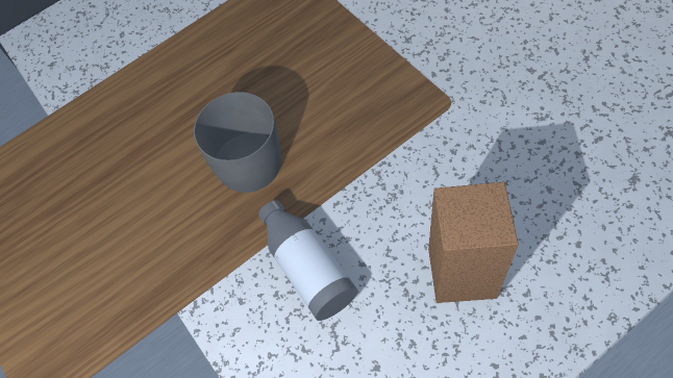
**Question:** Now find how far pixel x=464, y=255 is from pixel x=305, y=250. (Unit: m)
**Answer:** 0.188

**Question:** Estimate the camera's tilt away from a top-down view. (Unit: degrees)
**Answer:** 27

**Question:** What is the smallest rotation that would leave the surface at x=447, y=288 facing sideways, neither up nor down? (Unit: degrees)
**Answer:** 0

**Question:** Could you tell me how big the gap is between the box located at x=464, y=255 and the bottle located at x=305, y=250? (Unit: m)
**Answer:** 0.086

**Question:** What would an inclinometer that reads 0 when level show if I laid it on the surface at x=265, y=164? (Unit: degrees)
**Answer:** 88

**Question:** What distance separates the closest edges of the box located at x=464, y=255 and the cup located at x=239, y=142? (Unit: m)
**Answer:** 0.209

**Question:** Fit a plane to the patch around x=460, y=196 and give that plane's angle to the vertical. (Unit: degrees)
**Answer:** 90

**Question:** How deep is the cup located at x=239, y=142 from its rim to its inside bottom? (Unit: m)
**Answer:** 0.086

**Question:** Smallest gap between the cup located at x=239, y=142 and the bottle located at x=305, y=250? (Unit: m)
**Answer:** 0.039

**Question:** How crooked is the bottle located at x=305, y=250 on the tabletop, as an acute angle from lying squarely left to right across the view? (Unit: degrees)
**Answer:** 55

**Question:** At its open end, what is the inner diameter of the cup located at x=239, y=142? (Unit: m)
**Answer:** 0.096

